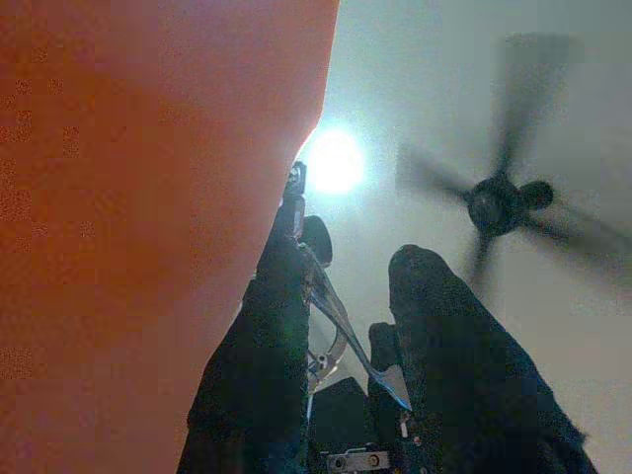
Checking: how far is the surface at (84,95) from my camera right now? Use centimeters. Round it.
~8 centimeters.
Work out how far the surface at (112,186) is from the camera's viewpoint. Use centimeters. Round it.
~9 centimeters.
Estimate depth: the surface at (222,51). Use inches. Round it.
~4 inches.
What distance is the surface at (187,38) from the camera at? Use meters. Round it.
~0.09 meters.
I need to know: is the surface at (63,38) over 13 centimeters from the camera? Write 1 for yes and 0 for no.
0
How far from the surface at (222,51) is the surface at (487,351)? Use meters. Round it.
~0.09 meters.
